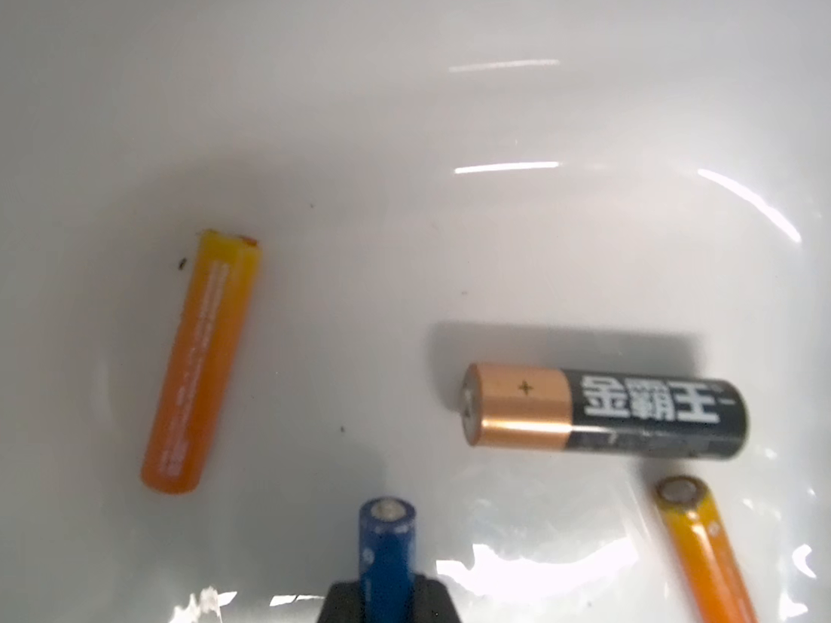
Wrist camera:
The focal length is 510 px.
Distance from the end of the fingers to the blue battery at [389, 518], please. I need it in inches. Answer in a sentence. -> The Euclidean distance from the gripper fingertips to the blue battery at [389, 518] is 0.6 in.
